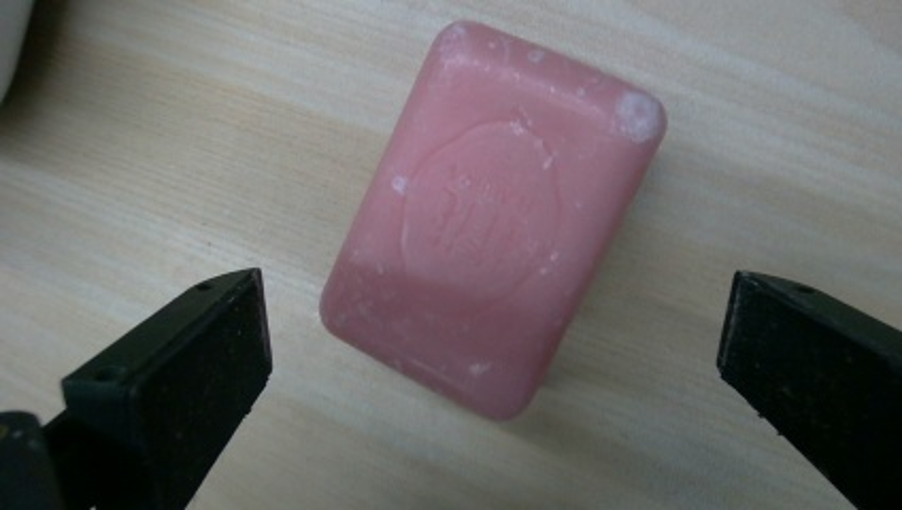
how long the pink rectangular soap bar in real life
[A] 3.8 centimetres
[B] 7.3 centimetres
[C] 2.0 centimetres
Answer:
[B] 7.3 centimetres
Looking at the picture, what's the actual width of the pink rectangular soap bar?
[A] 9.0 centimetres
[B] 16.5 centimetres
[C] 4.9 centimetres
Answer:
[C] 4.9 centimetres
